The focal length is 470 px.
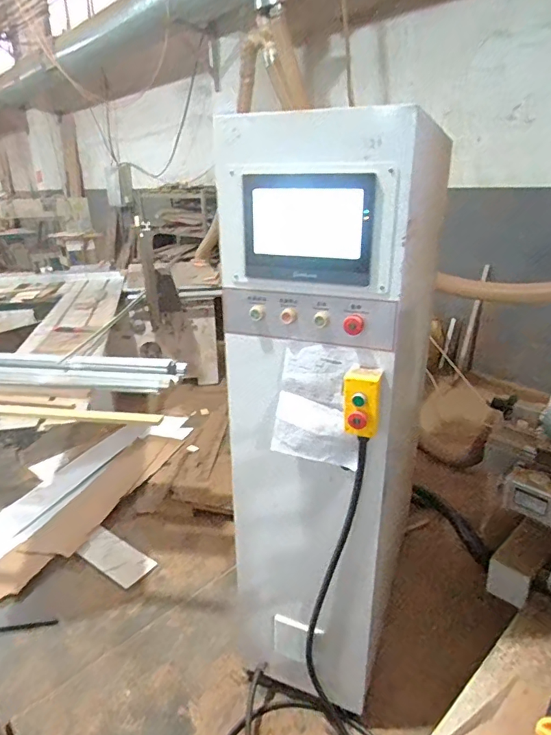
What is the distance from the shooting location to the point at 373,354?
3.231 ft

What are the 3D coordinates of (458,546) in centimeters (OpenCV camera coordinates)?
(77.9, 76.1, 200.5)

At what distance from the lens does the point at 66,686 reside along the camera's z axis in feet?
4.818

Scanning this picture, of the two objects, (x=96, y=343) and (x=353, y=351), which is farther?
(x=96, y=343)

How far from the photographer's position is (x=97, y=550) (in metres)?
2.035

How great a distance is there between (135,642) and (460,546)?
52.71 inches

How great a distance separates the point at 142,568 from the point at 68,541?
357 millimetres

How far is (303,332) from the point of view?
101.7 cm

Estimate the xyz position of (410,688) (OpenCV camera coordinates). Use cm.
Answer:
(41.8, 99.0, 145.3)

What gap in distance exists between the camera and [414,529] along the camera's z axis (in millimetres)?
2049

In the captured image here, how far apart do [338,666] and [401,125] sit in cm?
135.8

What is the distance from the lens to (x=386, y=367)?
987 millimetres

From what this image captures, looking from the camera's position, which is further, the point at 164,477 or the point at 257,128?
the point at 164,477

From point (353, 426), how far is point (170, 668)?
3.740ft

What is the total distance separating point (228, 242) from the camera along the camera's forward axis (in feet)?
3.362

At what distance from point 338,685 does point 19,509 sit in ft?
5.676

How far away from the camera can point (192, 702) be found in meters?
1.440

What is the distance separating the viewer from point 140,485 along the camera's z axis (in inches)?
95.43

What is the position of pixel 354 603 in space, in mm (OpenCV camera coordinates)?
(219, 652, 1303)

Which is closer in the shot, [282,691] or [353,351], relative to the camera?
[353,351]

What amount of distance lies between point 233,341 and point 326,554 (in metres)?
0.620

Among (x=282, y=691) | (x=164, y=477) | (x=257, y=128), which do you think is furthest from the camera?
(x=164, y=477)

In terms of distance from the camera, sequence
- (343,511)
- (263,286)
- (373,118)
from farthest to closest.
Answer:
(343,511)
(263,286)
(373,118)
